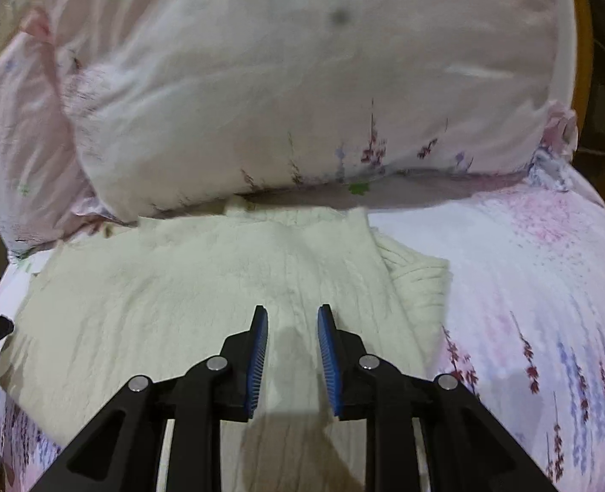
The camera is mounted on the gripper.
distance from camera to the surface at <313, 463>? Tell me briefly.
8.9 cm.
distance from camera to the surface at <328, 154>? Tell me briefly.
19.1 cm.
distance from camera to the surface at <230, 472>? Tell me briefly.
8.7 cm.
